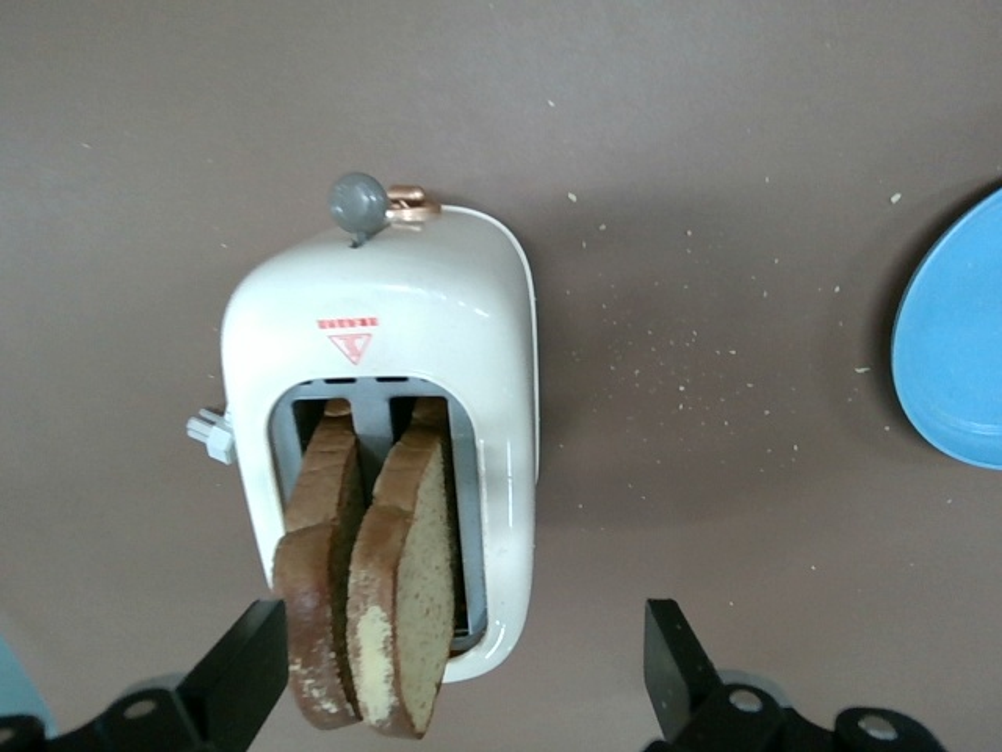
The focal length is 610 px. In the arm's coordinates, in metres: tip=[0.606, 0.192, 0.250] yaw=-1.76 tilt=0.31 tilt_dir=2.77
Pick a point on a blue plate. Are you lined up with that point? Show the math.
Blue plate: at (958, 347)
Where the gripper would land: (493, 439)
Gap right in the picture: about 0.291 m
Gap up in the picture: about -0.015 m (as if seen from straight overhead; perspective puts the point's pixel above the landing spot)
Picture right, in the arm's axes = (cos(yaw), sin(yaw)) = (cos(-1.76), sin(-1.76)) = (-0.188, -0.982)
Picture up, in the arm's axes = (-sin(yaw), cos(yaw)) = (0.982, -0.188)
Move = gap right * picture right + gap up * picture up = 0.291 * (-0.188, -0.982) + (-0.015) * (0.982, -0.188) = (-0.069, -0.283) m
Target = tip + move = (0.606, 0.192) + (-0.069, -0.283) = (0.537, -0.091) m
Distance to move = sqrt((-0.069)^2 + (-0.283)^2) = 0.291 m
Lined up (within 0.02 m)? 0.291 >= 0.02, so no
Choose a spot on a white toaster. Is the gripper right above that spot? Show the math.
White toaster: at (393, 361)
Where the gripper would land: (493, 439)
Gap right in the picture: about -0.039 m
Gap up in the picture: about 0.035 m
Picture right, in the arm's axes = (cos(yaw), sin(yaw)) = (cos(-1.76), sin(-1.76)) = (-0.188, -0.982)
Picture up, in the arm's axes = (-sin(yaw), cos(yaw)) = (0.982, -0.188)
Move = gap right * picture right + gap up * picture up = -0.039 * (-0.188, -0.982) + 0.035 * (0.982, -0.188) = (0.042, 0.032) m
Target = tip + move = (0.606, 0.192) + (0.042, 0.032) = (0.648, 0.224) m
Distance to move = sqrt(0.042^2 + 0.032^2) = 0.053 m
Lined up (within 0.02 m)? 0.053 >= 0.02, so no
